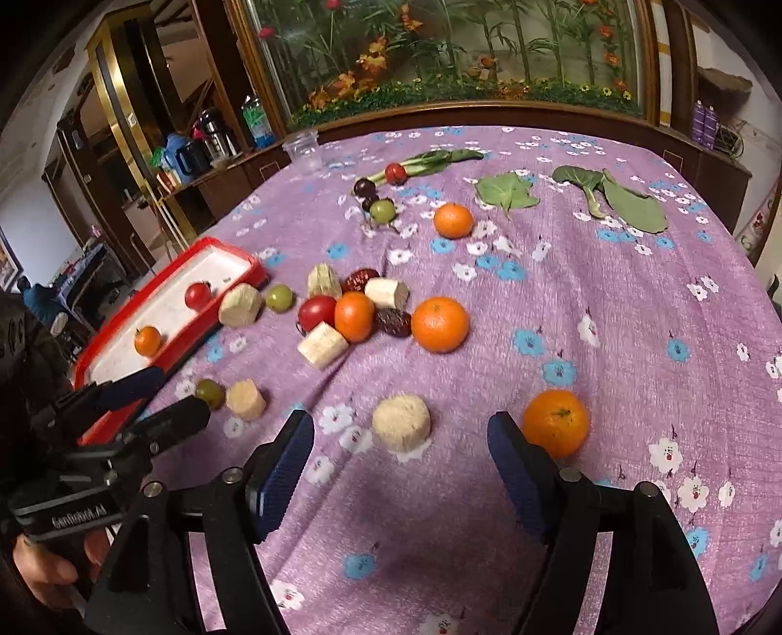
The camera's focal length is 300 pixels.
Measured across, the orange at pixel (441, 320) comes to 3.5 cm.
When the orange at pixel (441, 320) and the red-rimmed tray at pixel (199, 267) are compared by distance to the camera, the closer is the orange.
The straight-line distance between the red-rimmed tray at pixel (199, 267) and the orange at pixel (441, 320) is 38.1 cm.
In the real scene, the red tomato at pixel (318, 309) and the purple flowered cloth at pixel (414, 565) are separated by 17.4 cm, point to point.
